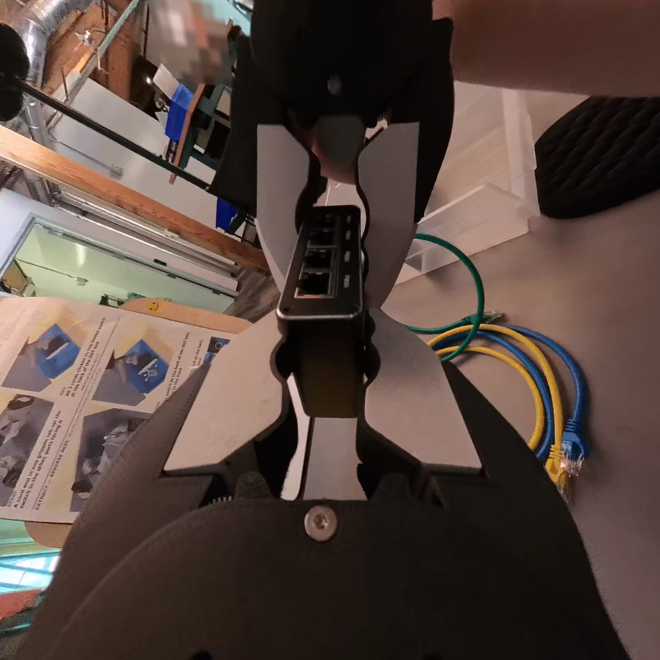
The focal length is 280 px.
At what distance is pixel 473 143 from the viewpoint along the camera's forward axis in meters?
0.398

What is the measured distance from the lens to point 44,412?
0.372 metres

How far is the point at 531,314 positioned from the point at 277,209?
0.264 meters

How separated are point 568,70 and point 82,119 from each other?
2.165 m

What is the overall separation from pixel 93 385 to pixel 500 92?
0.663m

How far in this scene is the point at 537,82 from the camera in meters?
0.190

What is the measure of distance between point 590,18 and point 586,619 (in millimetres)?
272

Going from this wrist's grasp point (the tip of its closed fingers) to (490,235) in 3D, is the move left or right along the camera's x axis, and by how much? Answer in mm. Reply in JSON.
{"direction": "right", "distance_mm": 179}

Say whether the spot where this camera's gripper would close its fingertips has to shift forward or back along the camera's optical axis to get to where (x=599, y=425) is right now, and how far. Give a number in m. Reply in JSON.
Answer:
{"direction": "forward", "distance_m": 0.065}

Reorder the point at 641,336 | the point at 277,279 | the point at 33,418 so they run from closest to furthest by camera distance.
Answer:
1. the point at 277,279
2. the point at 641,336
3. the point at 33,418

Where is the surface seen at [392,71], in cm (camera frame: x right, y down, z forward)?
(2.5, -10.4, 11.1)

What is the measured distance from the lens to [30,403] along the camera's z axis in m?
0.373

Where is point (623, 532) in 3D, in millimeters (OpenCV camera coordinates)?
(195, 135, 184)

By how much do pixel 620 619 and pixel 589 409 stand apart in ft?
0.421

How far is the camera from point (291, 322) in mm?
88

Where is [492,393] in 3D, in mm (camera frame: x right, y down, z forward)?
(162, 64, 276)

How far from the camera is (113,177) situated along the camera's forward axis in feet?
13.877

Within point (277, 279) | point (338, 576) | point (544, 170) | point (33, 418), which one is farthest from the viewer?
point (33, 418)

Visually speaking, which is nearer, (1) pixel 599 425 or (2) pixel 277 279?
(2) pixel 277 279

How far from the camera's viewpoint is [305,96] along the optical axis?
119 millimetres

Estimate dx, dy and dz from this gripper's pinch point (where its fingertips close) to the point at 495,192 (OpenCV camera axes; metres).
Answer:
(0.147, -0.113, 0.102)

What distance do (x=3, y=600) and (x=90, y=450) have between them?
212.59 inches

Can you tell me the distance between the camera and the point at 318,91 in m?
0.117

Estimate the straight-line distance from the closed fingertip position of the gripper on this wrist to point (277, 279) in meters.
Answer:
0.034

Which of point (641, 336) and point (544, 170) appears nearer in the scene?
point (641, 336)

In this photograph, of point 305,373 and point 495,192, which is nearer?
point 305,373

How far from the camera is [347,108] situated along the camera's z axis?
12.3 centimetres
